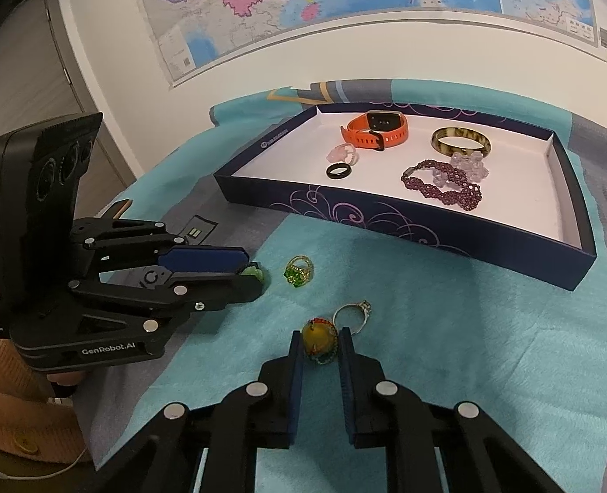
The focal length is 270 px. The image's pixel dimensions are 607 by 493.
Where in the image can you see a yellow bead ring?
(317, 340)

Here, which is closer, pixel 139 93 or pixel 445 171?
pixel 445 171

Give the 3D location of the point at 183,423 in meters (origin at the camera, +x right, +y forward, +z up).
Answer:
(-0.035, 0.058, -0.049)

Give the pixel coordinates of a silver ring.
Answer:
(352, 315)

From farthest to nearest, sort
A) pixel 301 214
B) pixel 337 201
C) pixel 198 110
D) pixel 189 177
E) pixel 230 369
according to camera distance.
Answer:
pixel 198 110, pixel 189 177, pixel 301 214, pixel 337 201, pixel 230 369

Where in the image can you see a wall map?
[317,1]

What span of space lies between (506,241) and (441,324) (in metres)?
0.06

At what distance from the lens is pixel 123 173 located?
3.843 feet

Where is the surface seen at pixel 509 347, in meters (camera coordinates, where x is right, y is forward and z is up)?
(0.098, 0.093, -0.046)

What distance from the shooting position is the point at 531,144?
18.8cm

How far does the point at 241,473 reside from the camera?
43 millimetres

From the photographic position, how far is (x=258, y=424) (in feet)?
0.21

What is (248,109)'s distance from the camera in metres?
0.50

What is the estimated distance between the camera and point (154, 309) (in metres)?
0.11

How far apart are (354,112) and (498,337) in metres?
0.30

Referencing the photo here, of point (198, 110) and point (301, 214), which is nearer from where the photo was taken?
point (301, 214)

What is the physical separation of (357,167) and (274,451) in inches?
8.84

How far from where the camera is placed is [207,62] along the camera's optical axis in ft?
1.61

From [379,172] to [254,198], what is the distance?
0.11 meters

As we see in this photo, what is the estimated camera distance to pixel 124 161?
1156 mm
